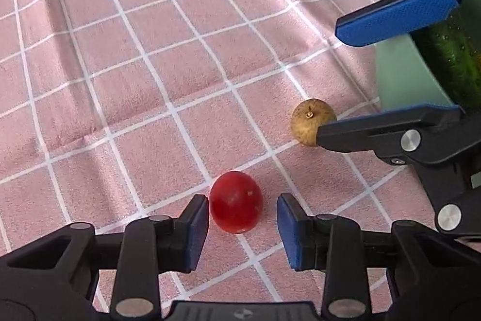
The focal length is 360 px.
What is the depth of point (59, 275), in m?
0.07
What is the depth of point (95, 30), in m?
0.23
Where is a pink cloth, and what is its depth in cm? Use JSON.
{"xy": [107, 46], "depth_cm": 22.3}
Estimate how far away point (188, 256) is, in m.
0.11
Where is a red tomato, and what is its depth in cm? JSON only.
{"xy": [236, 196], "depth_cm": 15.9}
